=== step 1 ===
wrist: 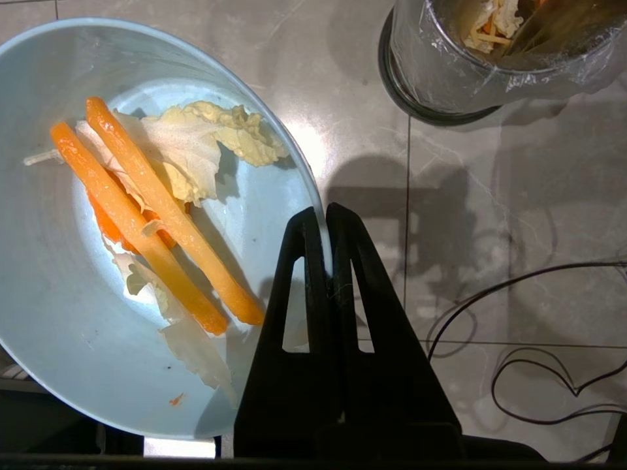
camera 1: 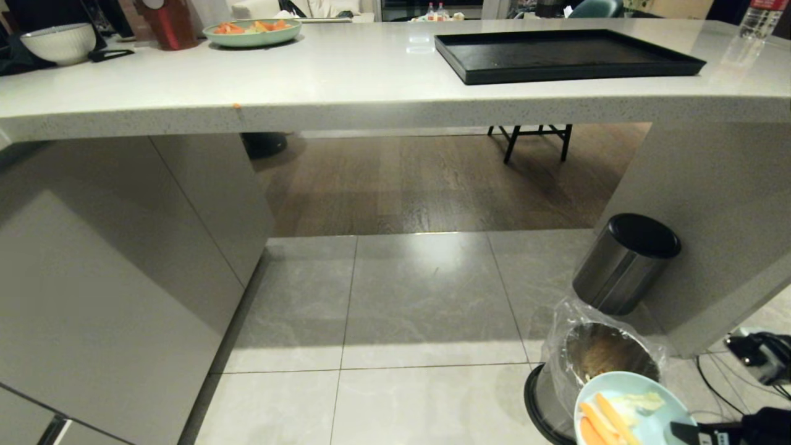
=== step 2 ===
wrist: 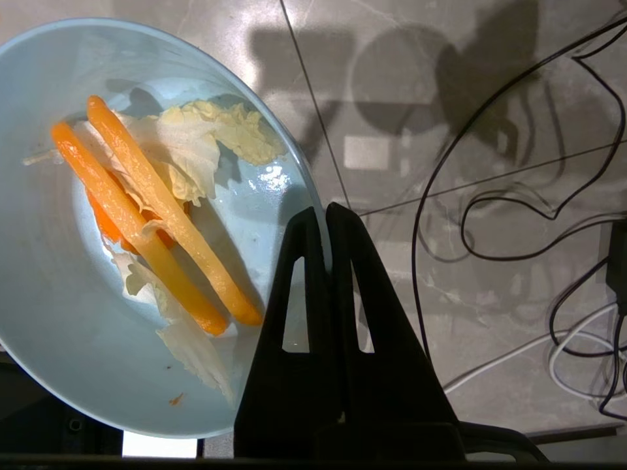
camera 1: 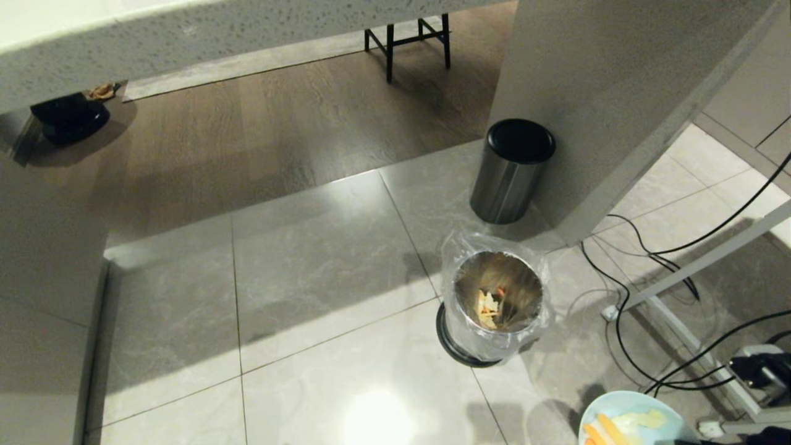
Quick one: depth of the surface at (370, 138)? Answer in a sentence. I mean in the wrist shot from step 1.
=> The z-distance from the camera to the surface at (370, 138) is 71.4 cm.
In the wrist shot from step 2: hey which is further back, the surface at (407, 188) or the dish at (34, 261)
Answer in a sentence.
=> Of the two, the surface at (407, 188) and the dish at (34, 261), the farther is the surface at (407, 188).
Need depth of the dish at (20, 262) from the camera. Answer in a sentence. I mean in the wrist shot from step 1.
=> The estimated depth of the dish at (20, 262) from the camera is 14.2 cm.
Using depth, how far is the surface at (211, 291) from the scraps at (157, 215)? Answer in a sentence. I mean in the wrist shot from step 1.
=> Measured point to point, the surface at (211, 291) and the scraps at (157, 215) are 3.3 cm apart.
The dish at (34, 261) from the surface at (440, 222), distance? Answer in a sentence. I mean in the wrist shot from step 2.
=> The distance from the dish at (34, 261) to the surface at (440, 222) is 61.5 cm.
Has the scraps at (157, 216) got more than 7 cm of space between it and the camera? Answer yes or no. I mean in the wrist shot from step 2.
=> Yes
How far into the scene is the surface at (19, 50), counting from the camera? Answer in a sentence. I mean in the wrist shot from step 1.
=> The camera is separated from the surface at (19, 50) by 10.2 cm.
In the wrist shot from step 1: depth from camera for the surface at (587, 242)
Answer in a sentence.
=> Measured from the camera, the surface at (587, 242) is 70.8 cm away.
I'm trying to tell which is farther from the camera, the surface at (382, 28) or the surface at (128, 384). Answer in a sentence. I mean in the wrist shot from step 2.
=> As for the surface at (382, 28) and the surface at (128, 384), the farther away is the surface at (382, 28).
